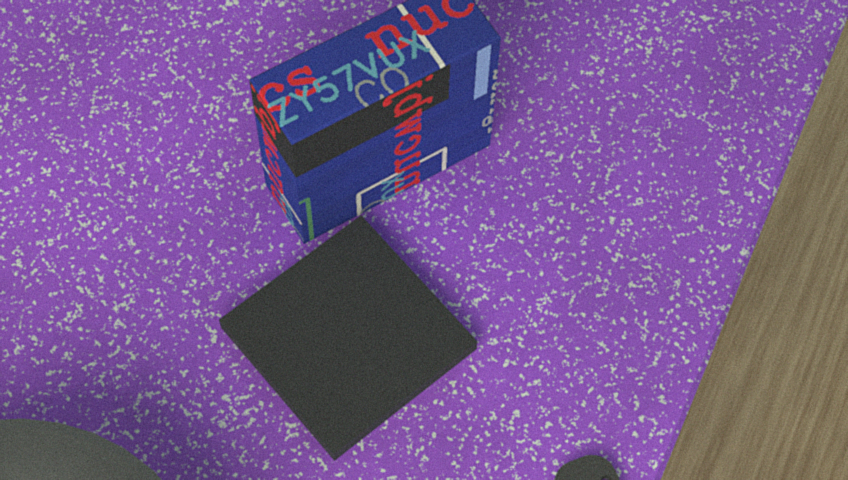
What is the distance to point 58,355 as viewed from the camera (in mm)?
578

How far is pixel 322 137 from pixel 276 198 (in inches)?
2.73

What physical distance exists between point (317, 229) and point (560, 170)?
94 mm

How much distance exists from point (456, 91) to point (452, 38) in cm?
2.3

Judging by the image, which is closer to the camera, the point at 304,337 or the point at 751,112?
the point at 304,337

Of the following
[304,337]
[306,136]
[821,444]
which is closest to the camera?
[306,136]

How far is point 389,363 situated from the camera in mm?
571

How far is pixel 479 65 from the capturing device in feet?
1.833

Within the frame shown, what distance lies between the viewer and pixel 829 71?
135.6cm

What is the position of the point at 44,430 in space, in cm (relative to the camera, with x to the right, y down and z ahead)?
(-12.1, 6.1, 52.3)

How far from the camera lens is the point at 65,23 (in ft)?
2.097

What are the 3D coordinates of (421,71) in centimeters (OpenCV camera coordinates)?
(-0.1, -5.6, 54.3)

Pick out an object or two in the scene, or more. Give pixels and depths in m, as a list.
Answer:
- box (376,110): 0.544 m

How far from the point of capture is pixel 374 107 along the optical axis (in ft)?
1.777

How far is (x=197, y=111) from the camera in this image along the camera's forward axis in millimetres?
623

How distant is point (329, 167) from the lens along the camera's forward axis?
1.834 feet

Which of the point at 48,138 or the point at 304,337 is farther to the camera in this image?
the point at 48,138

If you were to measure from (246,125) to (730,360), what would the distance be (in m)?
0.703
